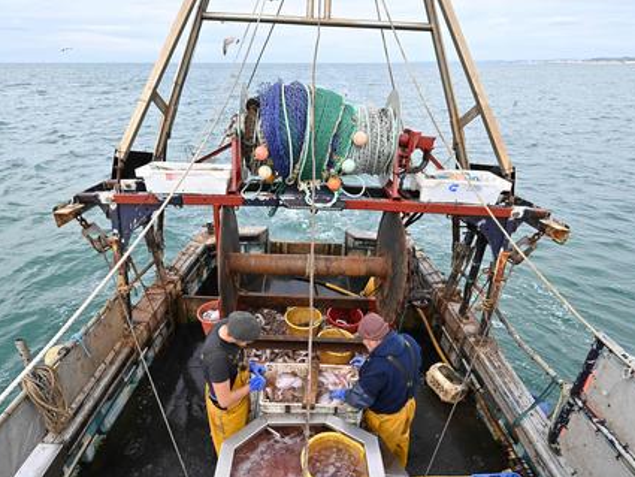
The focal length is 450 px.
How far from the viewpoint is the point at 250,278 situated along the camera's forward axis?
27.9ft

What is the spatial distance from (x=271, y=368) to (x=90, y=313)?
8.32 m

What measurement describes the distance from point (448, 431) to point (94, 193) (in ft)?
16.5

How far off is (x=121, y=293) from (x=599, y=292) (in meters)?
13.2

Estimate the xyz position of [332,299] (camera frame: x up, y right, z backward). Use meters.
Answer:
(-0.99, 0.23, -7.30)

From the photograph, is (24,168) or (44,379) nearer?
(44,379)

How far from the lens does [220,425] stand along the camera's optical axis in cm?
429

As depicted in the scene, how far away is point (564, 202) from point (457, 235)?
55.3 feet

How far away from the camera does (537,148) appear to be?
33435 mm

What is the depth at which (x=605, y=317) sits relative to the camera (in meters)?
12.0

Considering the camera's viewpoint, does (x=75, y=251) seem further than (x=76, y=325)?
Yes

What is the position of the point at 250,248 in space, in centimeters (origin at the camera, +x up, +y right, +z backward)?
(-22, -140, -932)

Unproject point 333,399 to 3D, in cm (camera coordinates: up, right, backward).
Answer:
(-156, 15, -440)

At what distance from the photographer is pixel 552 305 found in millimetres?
12355

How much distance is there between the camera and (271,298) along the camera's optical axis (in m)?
7.16

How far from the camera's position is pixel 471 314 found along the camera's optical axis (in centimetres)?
684

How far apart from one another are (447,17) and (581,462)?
5.27 meters

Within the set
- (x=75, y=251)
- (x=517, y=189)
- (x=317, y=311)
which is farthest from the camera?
(x=517, y=189)

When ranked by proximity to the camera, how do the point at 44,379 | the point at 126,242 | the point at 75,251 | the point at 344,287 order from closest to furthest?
the point at 44,379 → the point at 126,242 → the point at 344,287 → the point at 75,251

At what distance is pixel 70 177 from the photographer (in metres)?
23.0

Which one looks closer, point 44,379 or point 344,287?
point 44,379

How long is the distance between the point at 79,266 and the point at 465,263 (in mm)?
11914

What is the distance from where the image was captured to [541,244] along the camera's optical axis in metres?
17.0
